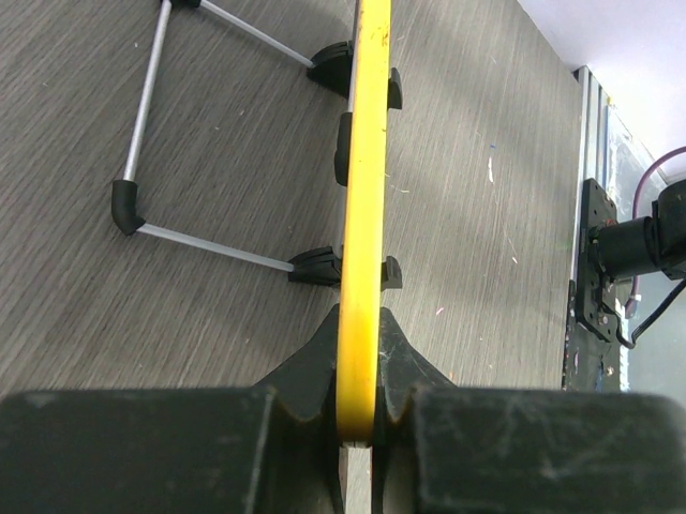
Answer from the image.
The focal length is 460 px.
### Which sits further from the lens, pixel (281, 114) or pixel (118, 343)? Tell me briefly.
Probably pixel (281, 114).

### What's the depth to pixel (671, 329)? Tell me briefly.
The depth is 25.0 inches.

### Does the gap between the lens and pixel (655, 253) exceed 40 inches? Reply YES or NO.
NO

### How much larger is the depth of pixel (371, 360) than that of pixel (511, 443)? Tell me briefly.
1.5 inches.

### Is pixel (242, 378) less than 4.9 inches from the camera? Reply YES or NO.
NO

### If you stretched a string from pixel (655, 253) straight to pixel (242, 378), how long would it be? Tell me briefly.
roughly 17.4 inches

